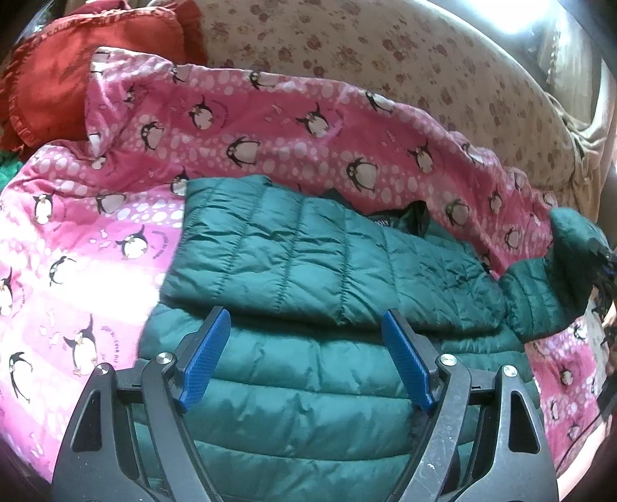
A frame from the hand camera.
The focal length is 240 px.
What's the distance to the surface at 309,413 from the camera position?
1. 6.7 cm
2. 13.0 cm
2
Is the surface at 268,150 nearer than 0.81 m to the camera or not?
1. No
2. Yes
2
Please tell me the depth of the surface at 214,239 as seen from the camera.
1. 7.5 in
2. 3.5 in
1
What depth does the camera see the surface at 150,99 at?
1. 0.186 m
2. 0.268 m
2
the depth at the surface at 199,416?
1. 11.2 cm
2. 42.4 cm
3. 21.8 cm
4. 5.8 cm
1
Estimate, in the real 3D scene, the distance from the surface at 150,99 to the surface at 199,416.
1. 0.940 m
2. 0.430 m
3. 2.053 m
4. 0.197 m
2
